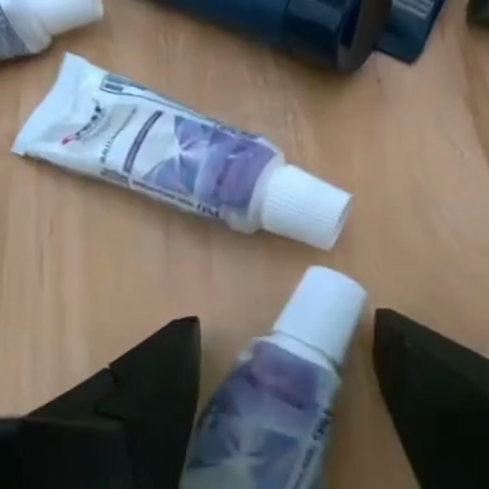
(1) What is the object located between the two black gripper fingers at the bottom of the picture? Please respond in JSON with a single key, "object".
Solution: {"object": "a small tube with a white cap"}
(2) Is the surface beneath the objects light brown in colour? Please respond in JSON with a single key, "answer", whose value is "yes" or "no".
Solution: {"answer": "yes"}
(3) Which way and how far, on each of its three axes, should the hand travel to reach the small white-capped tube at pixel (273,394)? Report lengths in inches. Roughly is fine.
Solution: 0 inches to the left / 0 inches down / 1 inch back
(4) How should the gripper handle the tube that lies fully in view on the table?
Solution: It should grasp the tube gently across its body, as squeezing too firmly could force out the contents.
